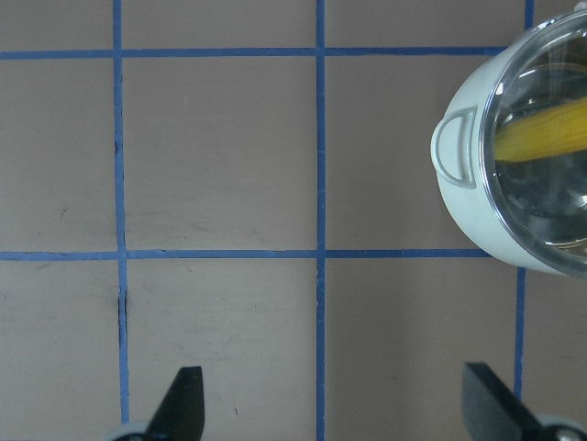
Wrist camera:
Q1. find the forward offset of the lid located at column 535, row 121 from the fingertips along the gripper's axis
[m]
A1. Counting only the direction the gripper points, the lid located at column 535, row 121 is ahead of the jaw tips by 0.276 meters.

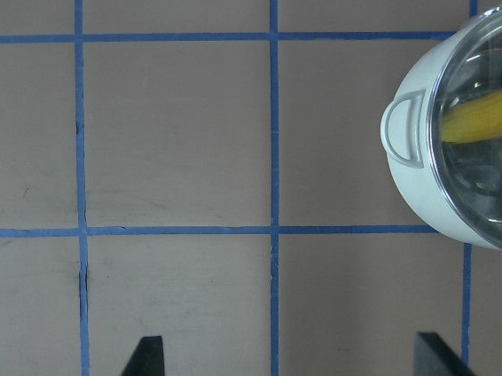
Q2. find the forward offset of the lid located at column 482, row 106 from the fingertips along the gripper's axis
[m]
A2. Counting only the direction the gripper points, the lid located at column 482, row 106 is ahead of the jaw tips by 0.275 meters.

